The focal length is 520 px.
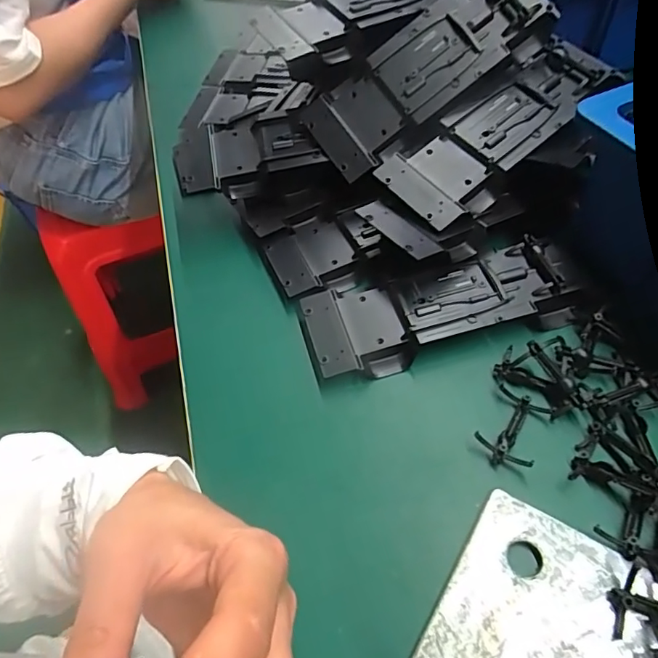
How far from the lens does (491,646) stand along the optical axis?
0.812 feet

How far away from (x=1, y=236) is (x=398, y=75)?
1.659 metres

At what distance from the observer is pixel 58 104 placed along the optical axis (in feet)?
2.575

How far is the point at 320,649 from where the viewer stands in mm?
268

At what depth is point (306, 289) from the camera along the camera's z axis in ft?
1.284

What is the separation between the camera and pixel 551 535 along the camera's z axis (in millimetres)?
276

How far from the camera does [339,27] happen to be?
0.407 metres

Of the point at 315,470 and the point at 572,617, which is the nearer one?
the point at 572,617

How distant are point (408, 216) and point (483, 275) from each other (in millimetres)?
69

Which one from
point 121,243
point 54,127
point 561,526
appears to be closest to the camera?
point 561,526

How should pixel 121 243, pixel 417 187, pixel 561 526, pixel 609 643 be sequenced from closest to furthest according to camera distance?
pixel 609 643 < pixel 561 526 < pixel 417 187 < pixel 121 243

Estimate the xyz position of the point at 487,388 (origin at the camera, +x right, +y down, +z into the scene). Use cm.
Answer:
(10.6, 4.0, 34.5)

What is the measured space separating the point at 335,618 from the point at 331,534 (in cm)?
4.2

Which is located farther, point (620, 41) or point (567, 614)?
point (620, 41)

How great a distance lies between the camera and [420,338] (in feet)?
1.144

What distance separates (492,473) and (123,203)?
0.770 m

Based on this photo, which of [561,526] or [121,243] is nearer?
[561,526]

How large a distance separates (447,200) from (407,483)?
20.3 centimetres

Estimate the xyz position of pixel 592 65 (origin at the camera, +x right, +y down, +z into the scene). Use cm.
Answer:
(20.5, -20.5, 40.4)

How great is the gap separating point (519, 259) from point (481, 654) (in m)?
0.256

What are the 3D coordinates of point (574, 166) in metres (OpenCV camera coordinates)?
(0.173, -0.115, 0.366)

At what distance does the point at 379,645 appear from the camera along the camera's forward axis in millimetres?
260

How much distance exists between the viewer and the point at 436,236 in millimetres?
367
